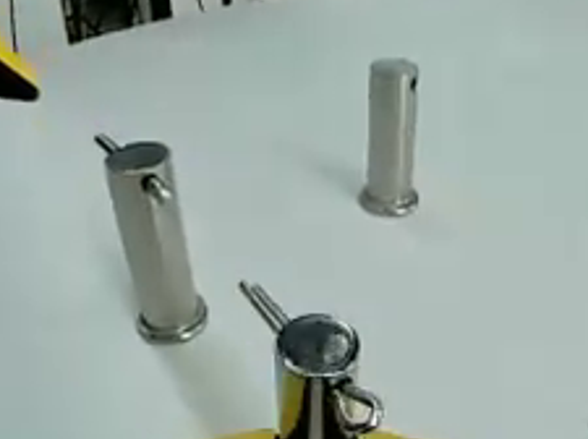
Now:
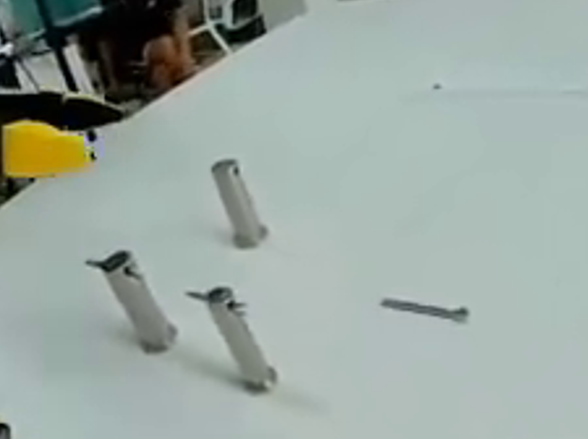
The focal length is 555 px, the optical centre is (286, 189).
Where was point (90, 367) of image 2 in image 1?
[49, 317]
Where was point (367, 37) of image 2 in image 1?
[578, 11]
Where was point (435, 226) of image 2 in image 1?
out of view
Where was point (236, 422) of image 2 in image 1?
out of view
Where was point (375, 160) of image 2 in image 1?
out of view
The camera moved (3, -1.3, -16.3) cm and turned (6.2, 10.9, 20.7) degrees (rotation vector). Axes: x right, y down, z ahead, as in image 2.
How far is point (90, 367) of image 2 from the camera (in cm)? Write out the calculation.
Same point in image 1: (49, 317)
Lens distortion: too large to triangulate
Depth: about 32.8 cm
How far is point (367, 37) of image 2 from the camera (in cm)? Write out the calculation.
Same point in image 1: (578, 11)
Lens distortion: too large to triangulate
Depth: about 85.0 cm
